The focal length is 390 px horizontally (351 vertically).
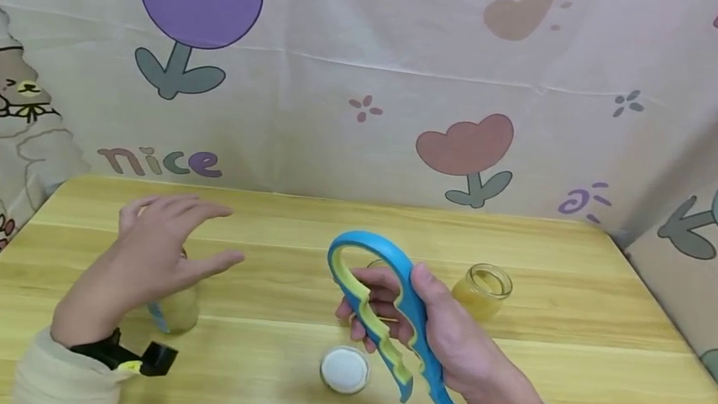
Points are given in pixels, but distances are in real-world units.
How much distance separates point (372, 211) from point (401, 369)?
382 millimetres

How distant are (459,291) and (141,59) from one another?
517 millimetres

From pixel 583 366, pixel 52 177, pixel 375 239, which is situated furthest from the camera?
pixel 52 177

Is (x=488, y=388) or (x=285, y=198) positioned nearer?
(x=488, y=388)

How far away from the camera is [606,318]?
2.050ft

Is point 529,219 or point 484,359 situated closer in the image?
point 484,359

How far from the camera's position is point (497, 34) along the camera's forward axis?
0.486 metres

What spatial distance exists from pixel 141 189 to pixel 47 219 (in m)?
0.148

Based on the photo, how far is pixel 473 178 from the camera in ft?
2.283

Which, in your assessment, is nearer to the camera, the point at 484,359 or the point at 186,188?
the point at 484,359

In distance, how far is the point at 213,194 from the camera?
687mm

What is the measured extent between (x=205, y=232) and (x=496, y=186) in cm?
50.7

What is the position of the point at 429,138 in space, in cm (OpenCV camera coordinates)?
(10.8, -10.9, 61.1)

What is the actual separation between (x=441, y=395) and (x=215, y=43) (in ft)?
1.598

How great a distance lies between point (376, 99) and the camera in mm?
542

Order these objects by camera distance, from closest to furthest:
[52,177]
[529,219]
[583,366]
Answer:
1. [583,366]
2. [52,177]
3. [529,219]

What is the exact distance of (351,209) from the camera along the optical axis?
71.0cm

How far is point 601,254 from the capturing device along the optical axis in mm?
729

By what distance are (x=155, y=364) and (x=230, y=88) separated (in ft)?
1.261

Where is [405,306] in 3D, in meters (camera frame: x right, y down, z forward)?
(0.034, 0.087, 0.302)

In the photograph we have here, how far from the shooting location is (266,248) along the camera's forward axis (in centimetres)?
59.3

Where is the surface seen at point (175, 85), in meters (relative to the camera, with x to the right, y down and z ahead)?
(-0.254, -0.179, 0.513)

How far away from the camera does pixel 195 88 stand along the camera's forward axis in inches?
20.32
